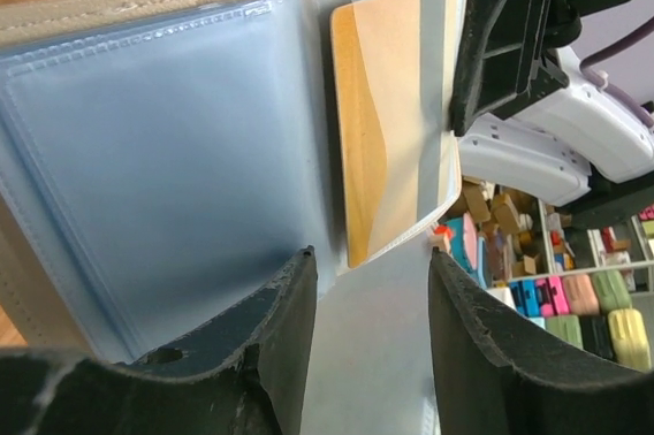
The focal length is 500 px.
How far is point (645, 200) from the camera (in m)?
0.492
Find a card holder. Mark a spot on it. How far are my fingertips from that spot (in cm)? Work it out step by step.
Where the fingertips would meet: at (372, 257), depth ≈ 14.9 cm
Card holder: at (146, 126), depth ≈ 10.8 cm
Forward = object depth − fingertip depth = 10.8 − 14.9 = -4.1 cm
Right of the fingertips ≈ -4.9 cm
Down from the fingertips ≈ -3.3 cm
Distance = √(forward² + right² + down²) = √((-4.1)² + (-4.9)² + (-3.3)²) = 7.2 cm
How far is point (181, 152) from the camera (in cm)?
11.6
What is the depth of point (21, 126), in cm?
9.3
